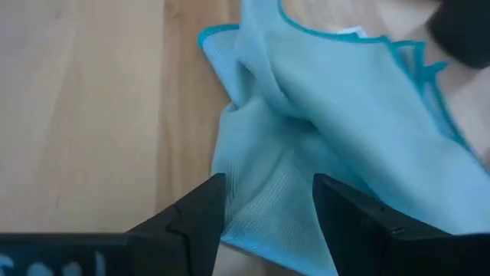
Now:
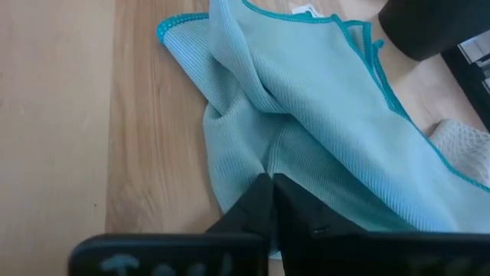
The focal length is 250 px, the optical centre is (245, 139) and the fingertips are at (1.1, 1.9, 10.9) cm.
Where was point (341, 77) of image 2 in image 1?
[383, 96]
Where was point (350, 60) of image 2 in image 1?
[396, 81]
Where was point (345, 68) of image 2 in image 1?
[387, 87]
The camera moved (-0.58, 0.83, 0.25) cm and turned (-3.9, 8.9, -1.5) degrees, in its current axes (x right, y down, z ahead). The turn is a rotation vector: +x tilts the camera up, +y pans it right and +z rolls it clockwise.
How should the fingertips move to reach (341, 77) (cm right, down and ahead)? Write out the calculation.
In image 1: (383, 96)
Lens distortion: small
Corrected for the turn = (383, 96) rotated by (3.9, -8.9, 1.5) degrees = (339, 85)
Parallax in y = 85 - 77 = 8 px, too small to triangulate
Depth ≈ 17.3 cm
Right of the camera = (x - centre x) · depth / focal length = (341 - 245) · 17.3 / 250 = 6.6 cm
Down from the camera = (y - centre y) · depth / focal length = (77 - 139) · 17.3 / 250 = -4.3 cm
Offset = (right, down, depth) - fingertips = (6.6, -4.3, 17.3) - (1.1, 1.9, 10.9) = (5.5, -6.2, 6.4) cm
Between the fingers? no
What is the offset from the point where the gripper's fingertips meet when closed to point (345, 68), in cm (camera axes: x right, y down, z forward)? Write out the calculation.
In image 1: (387, 87)
Lens distortion: small
Corrected for the turn = (387, 87) rotated by (3.9, -8.9, 1.5) degrees = (343, 76)
Parallax in y = 76 - 68 = 8 px, too small to triangulate
Depth ≈ 18.0 cm
Right of the camera = (x - centre x) · depth / focal length = (345 - 245) · 18.0 / 250 = 7.2 cm
Down from the camera = (y - centre y) · depth / focal length = (68 - 139) · 18.0 / 250 = -5.1 cm
Offset = (right, down, depth) - fingertips = (7.2, -5.1, 18.0) - (1.1, 1.9, 10.9) = (6.1, -7.0, 7.1) cm
Between the fingers? no
